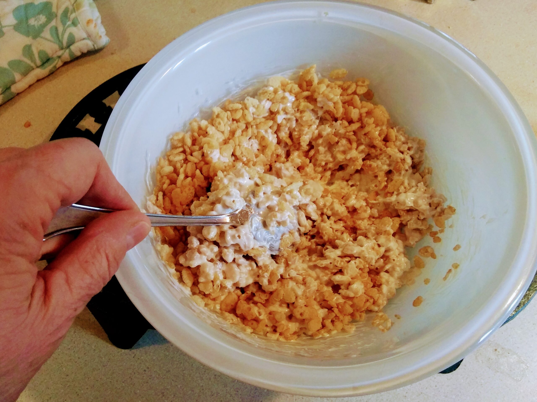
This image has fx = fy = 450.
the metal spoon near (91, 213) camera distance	26 cm
